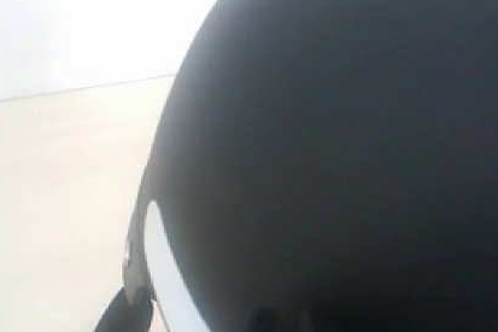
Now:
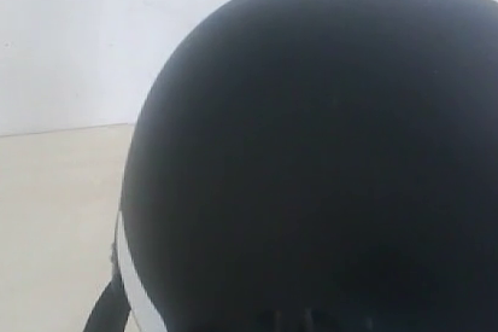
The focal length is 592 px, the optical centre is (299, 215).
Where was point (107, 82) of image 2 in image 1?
[86, 39]
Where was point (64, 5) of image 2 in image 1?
out of view
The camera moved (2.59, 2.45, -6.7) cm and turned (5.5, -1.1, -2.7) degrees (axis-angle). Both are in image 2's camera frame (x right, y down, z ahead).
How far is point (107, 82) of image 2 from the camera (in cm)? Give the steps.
Same point in image 1: (86, 39)
Lens distortion: small
Corrected for the turn = (86, 39) rotated by (-5.5, 1.1, 2.7) degrees = (111, 91)
Disparity in y = 91 − 82 = 9 px, too small to triangulate
Depth ≈ 65.9 cm
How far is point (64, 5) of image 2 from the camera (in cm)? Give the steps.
Same point in image 1: out of view, so can't triangulate
Depth ≈ 56.5 cm
